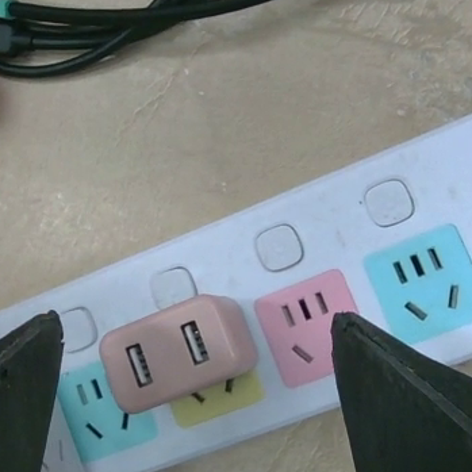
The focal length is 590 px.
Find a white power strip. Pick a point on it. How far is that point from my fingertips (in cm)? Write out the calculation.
Where the fingertips would meet: pixel (197, 336), depth ≈ 14.8 cm
White power strip: pixel (445, 240), depth ≈ 20.1 cm
Forward = object depth − fingertip depth = 20.1 − 14.8 = 5.3 cm
Right of the fingertips ≈ 8.4 cm
Down from the fingertips ≈ -2.3 cm
Distance = √(forward² + right² + down²) = √(5.3² + 8.4² + (-2.3)²) = 10.2 cm
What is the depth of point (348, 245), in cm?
20.7
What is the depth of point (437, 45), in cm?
23.7
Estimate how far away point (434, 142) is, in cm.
20.4
